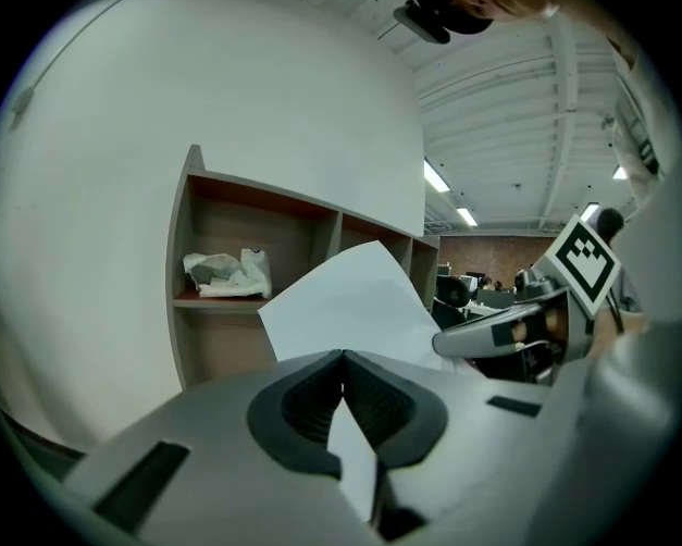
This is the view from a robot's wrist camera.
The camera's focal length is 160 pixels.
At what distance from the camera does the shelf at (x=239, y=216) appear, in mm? 347 millimeters
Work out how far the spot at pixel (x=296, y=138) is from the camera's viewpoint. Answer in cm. 39.8 centimeters
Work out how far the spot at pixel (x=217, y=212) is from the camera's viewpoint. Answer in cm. 31.4 centimeters
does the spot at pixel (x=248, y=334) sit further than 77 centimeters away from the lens no
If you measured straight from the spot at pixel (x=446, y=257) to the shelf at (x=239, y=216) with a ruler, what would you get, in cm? 562.7 centimeters
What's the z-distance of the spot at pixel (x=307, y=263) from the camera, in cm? 46.6 centimeters
